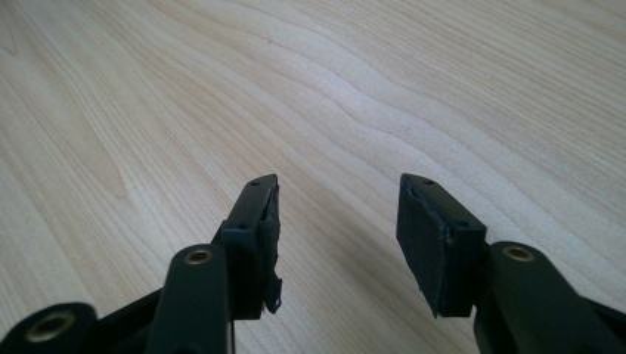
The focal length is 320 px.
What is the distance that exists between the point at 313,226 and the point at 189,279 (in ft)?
0.283

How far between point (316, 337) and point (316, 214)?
0.164 feet

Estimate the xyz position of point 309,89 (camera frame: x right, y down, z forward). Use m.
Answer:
(-0.002, -0.045, 0.165)

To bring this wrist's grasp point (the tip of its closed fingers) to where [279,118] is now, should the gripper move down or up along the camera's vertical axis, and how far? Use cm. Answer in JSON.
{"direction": "up", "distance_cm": 3.6}

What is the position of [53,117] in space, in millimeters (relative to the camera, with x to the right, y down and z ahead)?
(-151, -35, 186)

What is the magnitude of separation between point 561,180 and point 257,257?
13.3 centimetres

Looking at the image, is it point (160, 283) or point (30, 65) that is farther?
point (30, 65)

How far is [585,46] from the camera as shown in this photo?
5.90 inches

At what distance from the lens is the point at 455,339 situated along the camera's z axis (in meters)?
0.121

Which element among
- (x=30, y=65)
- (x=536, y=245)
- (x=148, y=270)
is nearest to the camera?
(x=536, y=245)

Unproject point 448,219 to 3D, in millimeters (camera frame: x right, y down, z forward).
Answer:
(30, 9, 71)

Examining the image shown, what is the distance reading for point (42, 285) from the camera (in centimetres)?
15.4

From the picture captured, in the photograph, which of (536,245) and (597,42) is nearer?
(536,245)

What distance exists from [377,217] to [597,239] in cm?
8.5

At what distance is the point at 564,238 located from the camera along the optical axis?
0.127 metres

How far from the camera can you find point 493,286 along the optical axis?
0.061m

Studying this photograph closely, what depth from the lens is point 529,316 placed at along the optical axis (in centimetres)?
5.1

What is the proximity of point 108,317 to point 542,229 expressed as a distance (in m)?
0.148

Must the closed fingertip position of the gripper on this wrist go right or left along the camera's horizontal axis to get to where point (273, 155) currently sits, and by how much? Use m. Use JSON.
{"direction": "left", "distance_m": 0.028}

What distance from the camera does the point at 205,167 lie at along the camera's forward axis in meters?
0.160

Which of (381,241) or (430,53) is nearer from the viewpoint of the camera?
(381,241)

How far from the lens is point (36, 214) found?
16.7 centimetres

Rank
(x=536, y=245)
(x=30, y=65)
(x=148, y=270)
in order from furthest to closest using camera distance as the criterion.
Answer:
(x=30, y=65), (x=148, y=270), (x=536, y=245)

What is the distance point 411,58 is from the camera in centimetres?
16.2

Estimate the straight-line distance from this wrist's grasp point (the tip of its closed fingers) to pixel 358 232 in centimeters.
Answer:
3.4

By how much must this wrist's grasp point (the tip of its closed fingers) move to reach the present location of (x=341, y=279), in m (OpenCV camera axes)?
(0.003, 0.037, 0.022)

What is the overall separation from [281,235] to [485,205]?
3.48 inches
